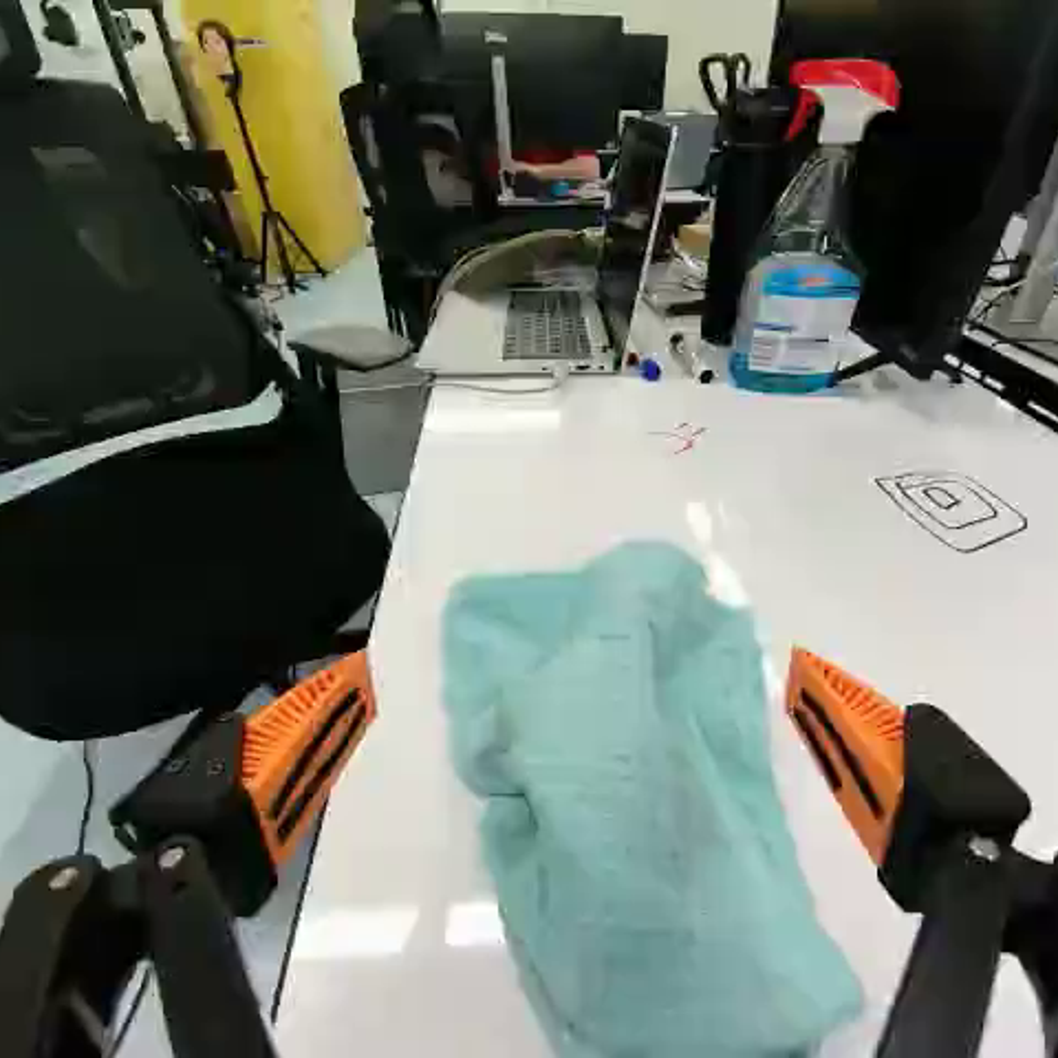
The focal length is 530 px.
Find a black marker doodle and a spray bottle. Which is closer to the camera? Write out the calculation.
Black marker doodle: at (955, 510), depth ≈ 40.4 cm
Spray bottle: at (799, 318), depth ≈ 50.9 cm
Depths: 40.4 < 50.9
Closer: black marker doodle
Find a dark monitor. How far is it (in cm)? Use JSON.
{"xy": [981, 190], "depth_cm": 41.9}
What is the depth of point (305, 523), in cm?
77.4
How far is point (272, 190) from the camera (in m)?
3.370
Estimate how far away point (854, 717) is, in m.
0.137
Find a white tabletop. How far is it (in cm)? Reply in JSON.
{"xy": [915, 662], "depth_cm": 29.5}
